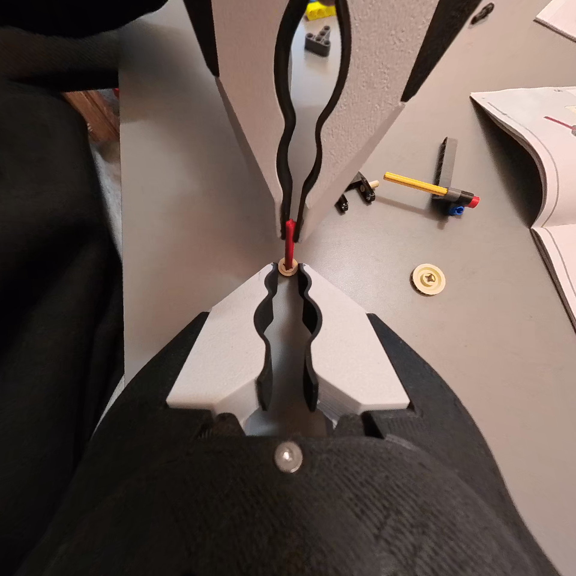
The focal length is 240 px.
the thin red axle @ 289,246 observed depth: 0.125 m
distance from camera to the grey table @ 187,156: 0.178 m
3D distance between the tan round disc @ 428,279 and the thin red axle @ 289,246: 0.097 m
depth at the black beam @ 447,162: 0.174 m
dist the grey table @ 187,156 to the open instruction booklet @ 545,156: 0.244 m
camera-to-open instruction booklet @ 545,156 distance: 0.158 m
